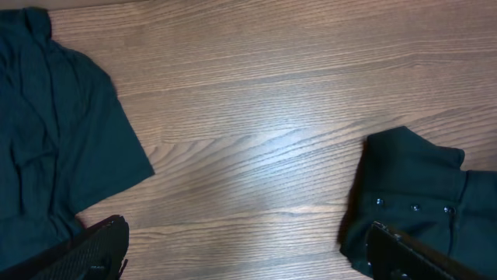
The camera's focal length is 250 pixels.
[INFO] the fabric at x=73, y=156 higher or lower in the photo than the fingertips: higher
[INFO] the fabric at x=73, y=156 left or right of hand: left
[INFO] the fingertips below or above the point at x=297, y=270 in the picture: above
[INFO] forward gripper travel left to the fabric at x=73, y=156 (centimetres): 26
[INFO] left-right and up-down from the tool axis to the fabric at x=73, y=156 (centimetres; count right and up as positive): -27, -12
